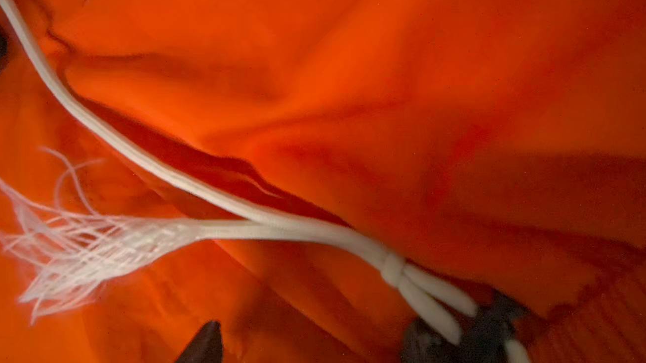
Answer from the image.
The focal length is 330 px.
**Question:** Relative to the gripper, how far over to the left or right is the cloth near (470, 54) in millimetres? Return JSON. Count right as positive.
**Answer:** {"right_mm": 42}

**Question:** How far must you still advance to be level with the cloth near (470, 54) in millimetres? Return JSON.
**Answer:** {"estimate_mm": 26}

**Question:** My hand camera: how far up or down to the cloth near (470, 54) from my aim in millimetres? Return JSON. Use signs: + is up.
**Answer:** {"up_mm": 69}

